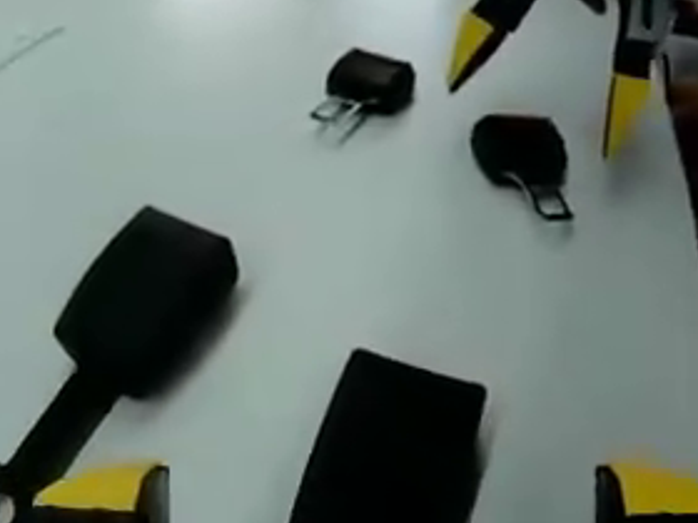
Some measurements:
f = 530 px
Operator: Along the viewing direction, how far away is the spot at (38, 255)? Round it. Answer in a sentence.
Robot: It's roughly 23 cm from the lens.
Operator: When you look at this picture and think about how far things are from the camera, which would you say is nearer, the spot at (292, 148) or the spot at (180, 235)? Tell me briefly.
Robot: the spot at (180, 235)
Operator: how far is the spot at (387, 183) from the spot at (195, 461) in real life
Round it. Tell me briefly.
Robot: Estimated: 17 cm.
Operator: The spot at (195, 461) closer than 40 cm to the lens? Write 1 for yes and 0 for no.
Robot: 1
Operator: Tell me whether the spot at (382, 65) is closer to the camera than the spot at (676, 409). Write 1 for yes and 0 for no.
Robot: 0
